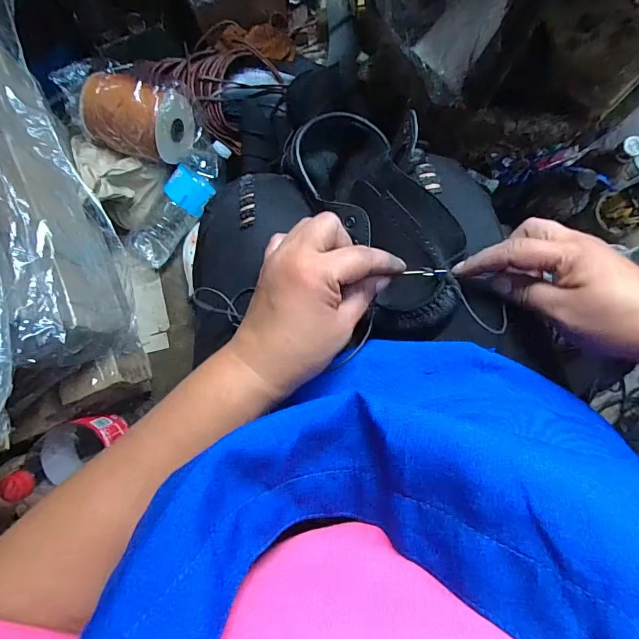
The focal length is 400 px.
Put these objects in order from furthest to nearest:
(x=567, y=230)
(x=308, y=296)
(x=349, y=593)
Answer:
(x=567, y=230) → (x=308, y=296) → (x=349, y=593)

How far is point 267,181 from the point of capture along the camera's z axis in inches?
13.59

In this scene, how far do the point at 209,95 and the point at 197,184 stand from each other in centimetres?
15.3

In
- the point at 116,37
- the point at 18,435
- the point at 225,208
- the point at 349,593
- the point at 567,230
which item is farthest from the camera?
the point at 116,37

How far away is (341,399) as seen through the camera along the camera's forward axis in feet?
0.53

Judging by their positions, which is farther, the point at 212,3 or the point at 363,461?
the point at 212,3

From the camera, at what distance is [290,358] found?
0.24 meters

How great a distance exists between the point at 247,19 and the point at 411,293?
27.84 inches

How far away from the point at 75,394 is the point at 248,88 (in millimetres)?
575

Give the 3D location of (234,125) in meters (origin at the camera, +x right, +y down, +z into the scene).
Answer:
(-0.150, -0.342, 0.711)

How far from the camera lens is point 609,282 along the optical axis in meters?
0.24

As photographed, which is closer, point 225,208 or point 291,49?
point 225,208

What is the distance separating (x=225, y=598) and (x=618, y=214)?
74.3cm

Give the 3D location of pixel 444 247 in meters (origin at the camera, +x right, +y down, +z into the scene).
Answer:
(0.096, -0.055, 0.309)

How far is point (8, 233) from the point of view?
379 mm

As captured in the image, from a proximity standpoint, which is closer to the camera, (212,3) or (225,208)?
(225,208)

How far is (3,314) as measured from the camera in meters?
0.35

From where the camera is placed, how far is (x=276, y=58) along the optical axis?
73.3 centimetres

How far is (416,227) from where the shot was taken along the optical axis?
1.027ft

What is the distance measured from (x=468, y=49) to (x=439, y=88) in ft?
0.14

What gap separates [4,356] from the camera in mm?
337

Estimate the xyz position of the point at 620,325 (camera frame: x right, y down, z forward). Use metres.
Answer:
(0.178, 0.004, 0.238)

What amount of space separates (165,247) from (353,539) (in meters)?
0.70
